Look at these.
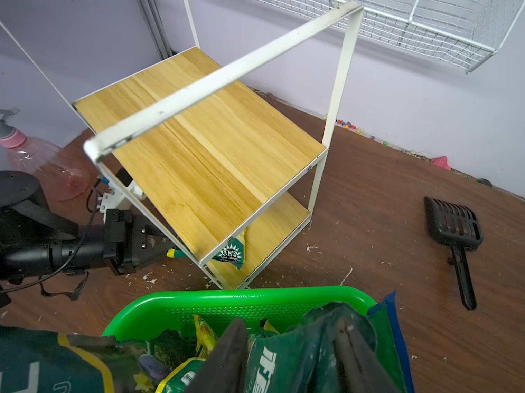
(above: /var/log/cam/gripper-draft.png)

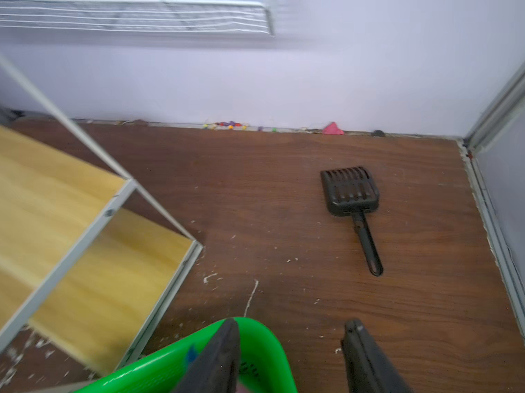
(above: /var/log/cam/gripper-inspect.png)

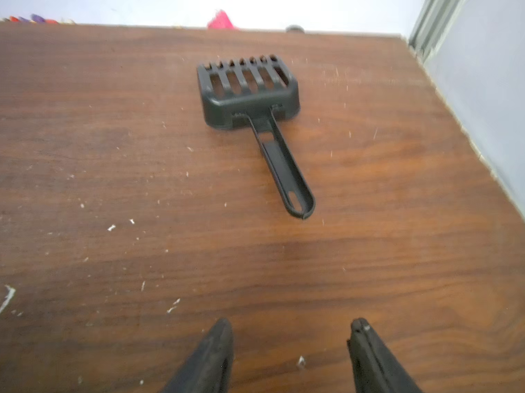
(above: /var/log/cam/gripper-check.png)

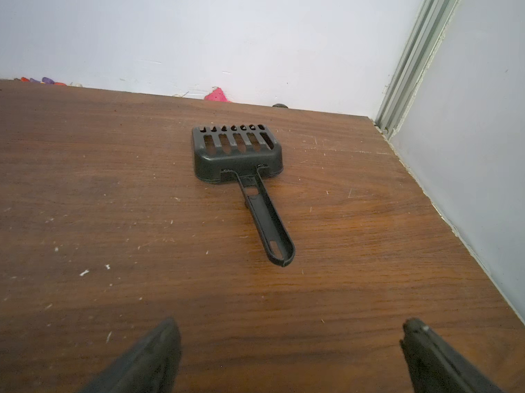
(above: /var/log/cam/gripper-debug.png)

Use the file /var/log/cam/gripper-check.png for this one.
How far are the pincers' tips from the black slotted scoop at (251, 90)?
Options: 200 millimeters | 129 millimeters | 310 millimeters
200 millimeters
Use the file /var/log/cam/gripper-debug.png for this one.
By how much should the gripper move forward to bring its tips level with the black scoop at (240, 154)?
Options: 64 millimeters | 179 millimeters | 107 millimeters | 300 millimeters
179 millimeters
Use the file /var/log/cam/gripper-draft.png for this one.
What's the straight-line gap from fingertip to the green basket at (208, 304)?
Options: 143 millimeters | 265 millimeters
265 millimeters
